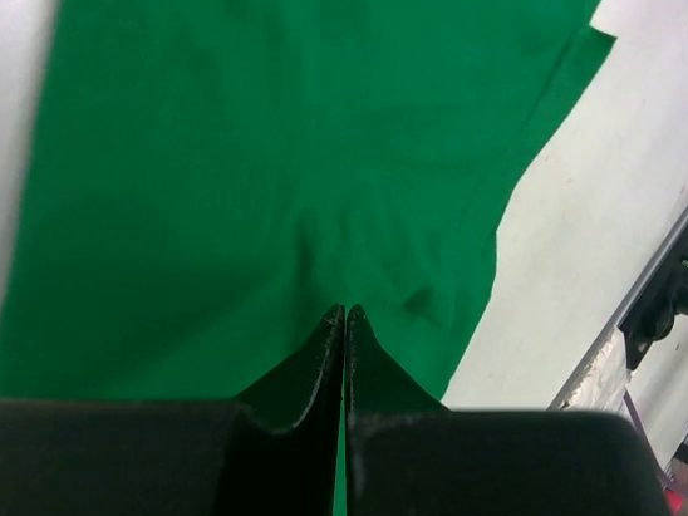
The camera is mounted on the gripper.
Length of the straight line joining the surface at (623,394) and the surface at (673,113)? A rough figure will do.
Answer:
approximately 11 inches
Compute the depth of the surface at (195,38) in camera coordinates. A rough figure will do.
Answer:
approximately 5 inches
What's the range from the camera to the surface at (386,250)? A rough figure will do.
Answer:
approximately 8 inches
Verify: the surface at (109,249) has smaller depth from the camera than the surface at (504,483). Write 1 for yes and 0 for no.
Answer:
0
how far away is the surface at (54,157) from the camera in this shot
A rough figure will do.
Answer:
approximately 5 inches
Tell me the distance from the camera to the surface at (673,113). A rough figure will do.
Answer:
approximately 15 inches
